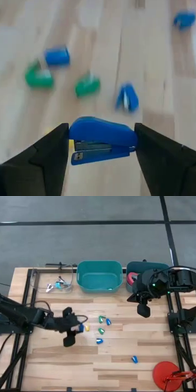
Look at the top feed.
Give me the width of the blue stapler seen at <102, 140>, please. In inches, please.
0.9 in
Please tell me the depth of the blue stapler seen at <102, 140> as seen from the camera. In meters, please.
0.097 m
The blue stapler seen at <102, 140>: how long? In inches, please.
1.4 in
